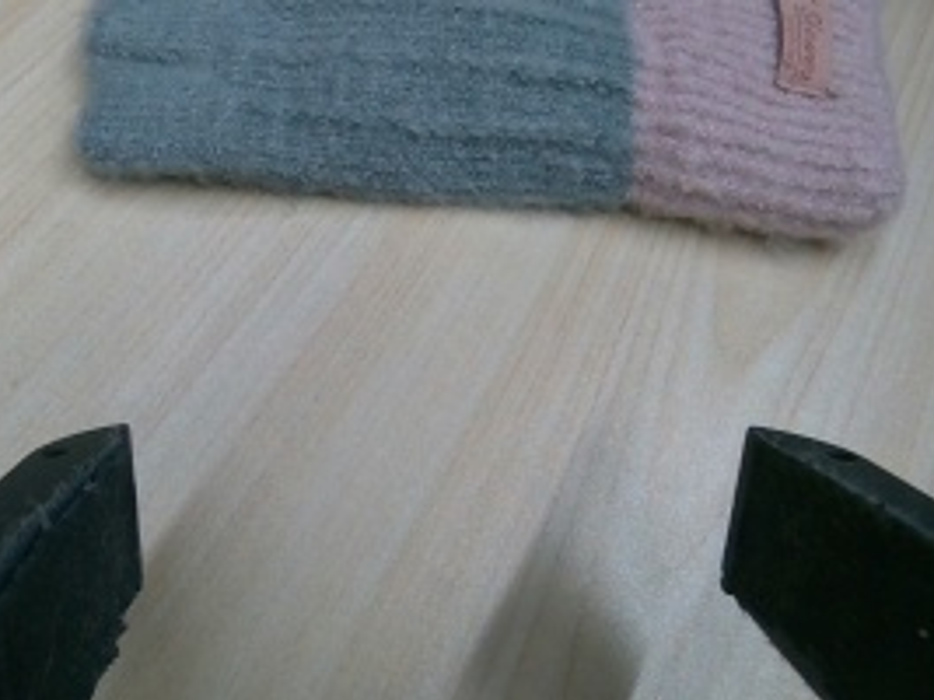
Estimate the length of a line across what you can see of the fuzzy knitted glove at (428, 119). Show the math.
Actual size ≈ 15.2 cm
Edges: (82, 119), (893, 119)
Size in pixels = 893 − 82 = 811 px
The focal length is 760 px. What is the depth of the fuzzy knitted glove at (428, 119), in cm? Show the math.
Distance from the camera = focal length × actual size / size in pixels = 760 × 15.2 / 811 = 14.2 cm
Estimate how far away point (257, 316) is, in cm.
12.9
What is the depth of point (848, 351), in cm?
14.4
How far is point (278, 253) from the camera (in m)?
0.135
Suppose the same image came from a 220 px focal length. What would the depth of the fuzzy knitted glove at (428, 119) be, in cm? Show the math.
Distance from the camera = focal length × actual size / size in pixels = 220 × 15.2 / 811 = 4.1 cm
